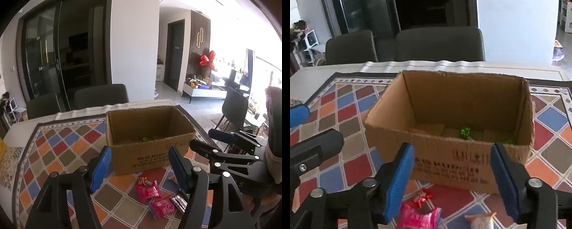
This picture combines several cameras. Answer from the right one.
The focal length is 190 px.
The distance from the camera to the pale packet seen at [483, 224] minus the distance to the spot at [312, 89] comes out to -49.5 cm.
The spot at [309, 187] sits 36.0 cm from the camera.
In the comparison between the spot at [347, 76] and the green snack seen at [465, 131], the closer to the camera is the green snack seen at [465, 131].
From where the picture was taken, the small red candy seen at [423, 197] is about 30.6 cm away.
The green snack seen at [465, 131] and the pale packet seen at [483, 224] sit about 19.2 cm from each other.
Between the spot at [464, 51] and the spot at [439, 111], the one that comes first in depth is the spot at [439, 111].
